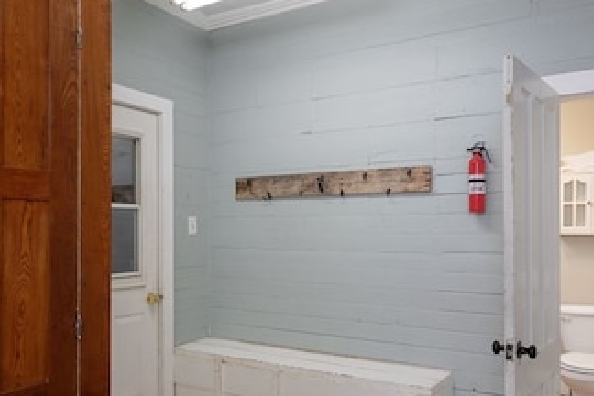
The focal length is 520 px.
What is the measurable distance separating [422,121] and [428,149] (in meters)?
0.17

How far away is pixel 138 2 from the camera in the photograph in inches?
134

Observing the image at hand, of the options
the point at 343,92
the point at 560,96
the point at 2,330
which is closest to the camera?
the point at 2,330

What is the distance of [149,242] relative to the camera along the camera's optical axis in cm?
347

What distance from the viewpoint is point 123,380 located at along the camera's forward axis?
3.22 meters

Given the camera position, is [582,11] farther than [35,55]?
Yes

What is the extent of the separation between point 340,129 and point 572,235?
2316mm

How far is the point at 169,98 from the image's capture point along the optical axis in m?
3.64

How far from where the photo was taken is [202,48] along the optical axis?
3.94 m

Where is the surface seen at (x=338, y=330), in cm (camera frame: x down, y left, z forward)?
(87, -27, 333)

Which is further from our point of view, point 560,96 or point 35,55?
point 560,96

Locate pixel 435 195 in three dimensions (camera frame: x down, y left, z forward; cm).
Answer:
(-1, -81, 307)

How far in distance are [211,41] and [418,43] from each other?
63.2 inches

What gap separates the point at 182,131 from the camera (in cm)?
374

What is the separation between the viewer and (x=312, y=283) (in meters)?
3.46

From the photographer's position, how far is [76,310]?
140 centimetres

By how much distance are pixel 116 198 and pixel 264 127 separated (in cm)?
113

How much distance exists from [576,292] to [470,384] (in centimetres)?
193

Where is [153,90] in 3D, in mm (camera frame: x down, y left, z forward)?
(-708, 966, 3509)

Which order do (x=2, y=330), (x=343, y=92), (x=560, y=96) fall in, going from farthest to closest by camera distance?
(x=343, y=92)
(x=560, y=96)
(x=2, y=330)

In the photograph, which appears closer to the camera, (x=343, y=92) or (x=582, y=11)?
(x=582, y=11)

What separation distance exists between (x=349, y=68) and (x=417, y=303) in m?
1.54

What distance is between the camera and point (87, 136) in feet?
4.79
